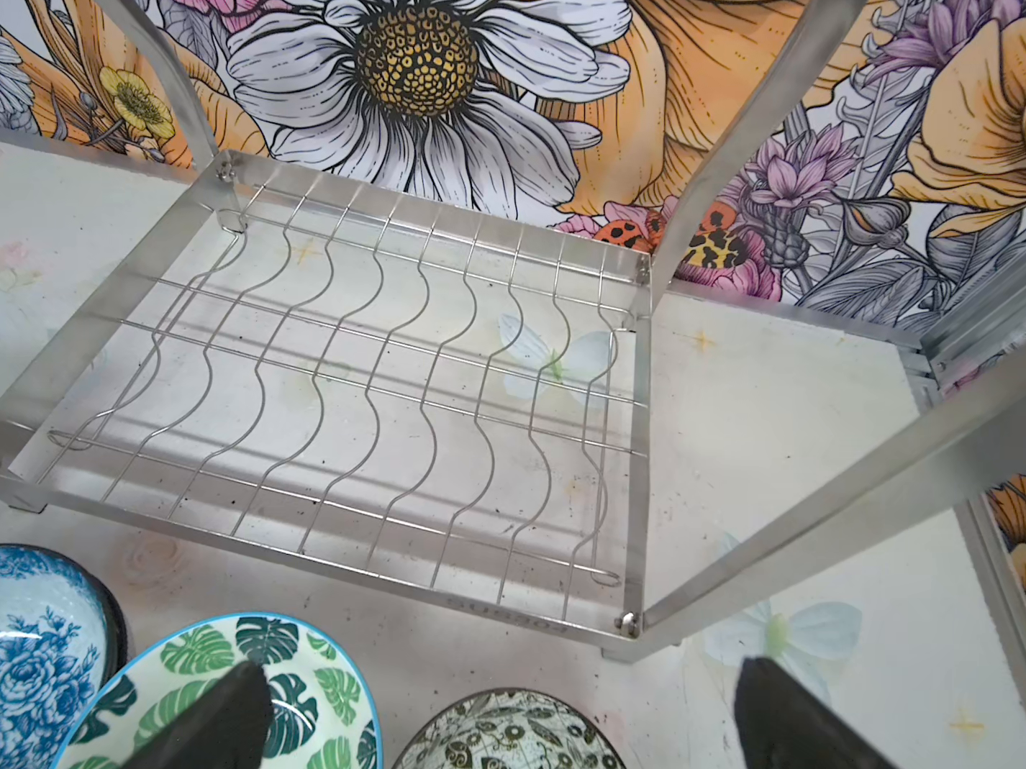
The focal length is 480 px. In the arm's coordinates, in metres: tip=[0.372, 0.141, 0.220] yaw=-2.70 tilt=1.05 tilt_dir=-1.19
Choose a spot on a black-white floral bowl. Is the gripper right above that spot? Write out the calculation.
Black-white floral bowl: pixel (506, 761)
Spot straight below the gripper: (463, 720)
Offset right in the picture ≈ 0.024 m
Offset up in the picture ≈ -0.016 m
Picture right, in the arm's axes = (cos(yaw), sin(yaw)) = (cos(-2.70), sin(-2.70)) = (-0.904, -0.427)
Picture up, in the arm's axes = (-sin(yaw), cos(yaw)) = (0.427, -0.904)
Move = offset right · picture right + offset up · picture up = 0.024 · (-0.904, -0.427) + (-0.016) · (0.427, -0.904) = (-0.029, 0.004) m
Goal = tip + move = (0.372, 0.141) + (-0.029, 0.004) = (0.343, 0.145) m
Distance to move = √((-0.029)² + 0.004²) = 0.029 m
Lined up (within 0.02 m)? 0.029 ≥ 0.02, so no
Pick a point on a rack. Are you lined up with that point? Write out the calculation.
Rack: pixel (305, 529)
Spot straight below the gripper: (463, 720)
Offset right in the picture ≈ -0.105 m
Offset up in the picture ≈ 0.103 m
Picture right, in the arm's axes = (cos(yaw), sin(yaw)) = (cos(-2.70), sin(-2.70)) = (-0.904, -0.427)
Picture up, in the arm's axes = (-sin(yaw), cos(yaw)) = (0.427, -0.904)
Move = offset right · picture right + offset up · picture up = -0.105 · (-0.904, -0.427) + 0.103 · (0.427, -0.904) = (0.139, -0.048) m
Goal = tip + move = (0.372, 0.141) + (0.139, -0.048) = (0.511, 0.093) m
Distance to move = √(0.139² + (-0.048)²) = 0.147 m
Lined up (within 0.02 m)? 0.147 ≥ 0.02, so no
